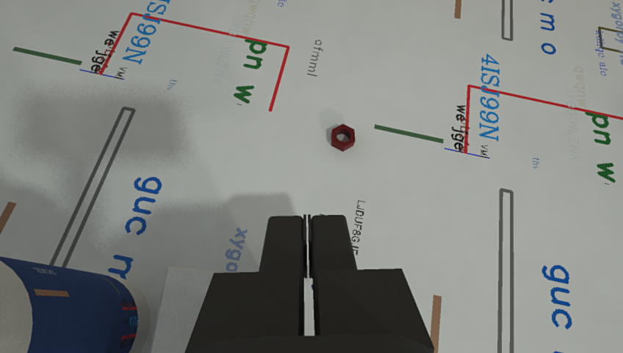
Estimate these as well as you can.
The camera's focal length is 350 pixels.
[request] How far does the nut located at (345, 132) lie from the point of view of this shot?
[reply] about 20.3cm
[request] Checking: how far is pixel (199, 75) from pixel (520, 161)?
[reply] about 20.0cm
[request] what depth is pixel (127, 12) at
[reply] about 22.7cm
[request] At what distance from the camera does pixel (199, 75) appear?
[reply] about 21.4cm
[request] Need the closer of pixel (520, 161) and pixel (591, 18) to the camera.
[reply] pixel (520, 161)
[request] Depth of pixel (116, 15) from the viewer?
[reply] about 22.5cm
